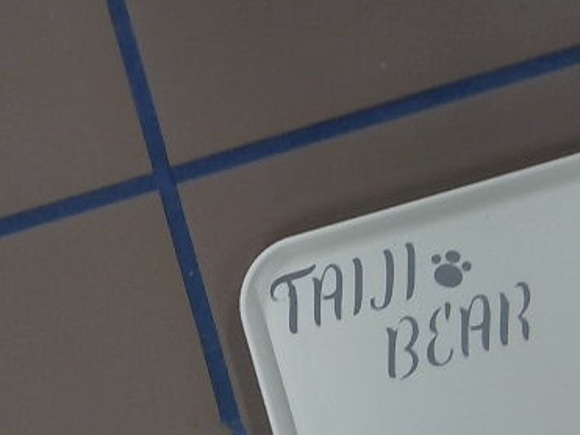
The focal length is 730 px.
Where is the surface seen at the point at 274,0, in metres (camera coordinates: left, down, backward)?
(0.009, -0.119, -0.403)

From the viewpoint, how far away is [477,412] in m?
0.384

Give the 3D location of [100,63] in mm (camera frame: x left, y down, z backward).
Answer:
(105, -85, -400)

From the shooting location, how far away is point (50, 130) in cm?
39.7

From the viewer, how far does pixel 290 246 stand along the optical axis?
1.258 feet

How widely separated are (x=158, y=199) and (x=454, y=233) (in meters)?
0.160

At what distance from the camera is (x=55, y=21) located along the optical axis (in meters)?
0.402

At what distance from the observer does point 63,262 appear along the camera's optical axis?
391mm

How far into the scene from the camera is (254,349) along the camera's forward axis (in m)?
0.377

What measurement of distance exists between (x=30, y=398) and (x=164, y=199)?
13.0 cm

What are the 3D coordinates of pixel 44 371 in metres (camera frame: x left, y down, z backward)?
(0.133, 0.084, -0.386)

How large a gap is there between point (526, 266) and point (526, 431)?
8.6 centimetres

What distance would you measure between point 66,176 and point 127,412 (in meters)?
0.133

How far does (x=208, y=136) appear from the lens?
1.303ft

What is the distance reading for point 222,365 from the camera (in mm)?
387

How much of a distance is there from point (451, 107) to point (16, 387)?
11.02 inches

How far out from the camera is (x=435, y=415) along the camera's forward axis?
38.4cm

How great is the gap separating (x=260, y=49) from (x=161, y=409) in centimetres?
20.3
